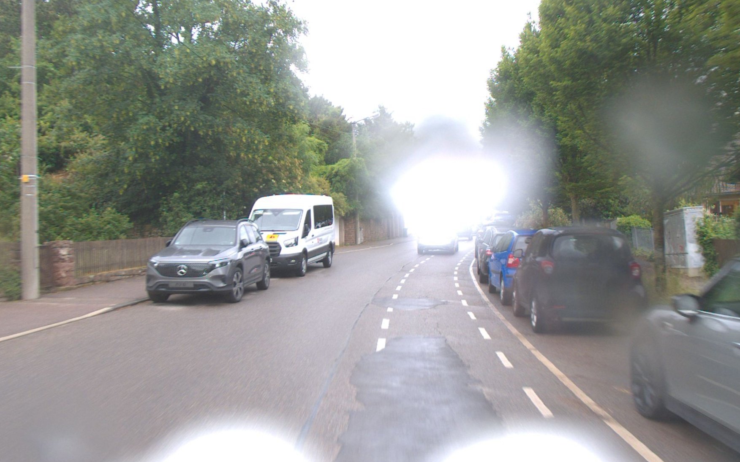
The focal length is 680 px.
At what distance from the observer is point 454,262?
26.7m

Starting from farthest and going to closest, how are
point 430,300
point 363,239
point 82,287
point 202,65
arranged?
point 363,239 → point 202,65 → point 82,287 → point 430,300

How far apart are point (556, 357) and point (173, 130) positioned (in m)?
18.6

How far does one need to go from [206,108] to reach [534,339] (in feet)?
64.2

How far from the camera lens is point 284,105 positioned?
28043 mm

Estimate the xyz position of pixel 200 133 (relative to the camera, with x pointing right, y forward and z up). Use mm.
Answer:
(-5888, 23694, 3231)

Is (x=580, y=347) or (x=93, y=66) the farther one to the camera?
(x=93, y=66)

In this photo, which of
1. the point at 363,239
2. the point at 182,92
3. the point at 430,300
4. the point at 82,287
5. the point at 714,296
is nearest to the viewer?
the point at 714,296

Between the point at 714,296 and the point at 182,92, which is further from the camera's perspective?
the point at 182,92

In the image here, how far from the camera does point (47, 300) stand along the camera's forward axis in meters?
14.3

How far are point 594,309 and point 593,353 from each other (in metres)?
1.50

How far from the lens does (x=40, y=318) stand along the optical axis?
11.5 meters

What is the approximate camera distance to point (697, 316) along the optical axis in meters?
4.97

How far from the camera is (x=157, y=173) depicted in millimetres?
25724

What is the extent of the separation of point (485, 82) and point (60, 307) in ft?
44.3

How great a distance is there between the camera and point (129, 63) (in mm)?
23659

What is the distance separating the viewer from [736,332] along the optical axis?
4.49m

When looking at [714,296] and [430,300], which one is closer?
[714,296]

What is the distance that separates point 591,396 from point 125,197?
25150 mm

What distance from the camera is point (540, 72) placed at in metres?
14.0

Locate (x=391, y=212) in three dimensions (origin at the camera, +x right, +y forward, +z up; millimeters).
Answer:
(1991, 62465, 1673)

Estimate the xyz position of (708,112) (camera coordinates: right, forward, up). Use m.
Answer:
(5.72, 11.48, 1.90)

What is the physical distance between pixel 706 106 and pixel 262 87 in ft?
54.9
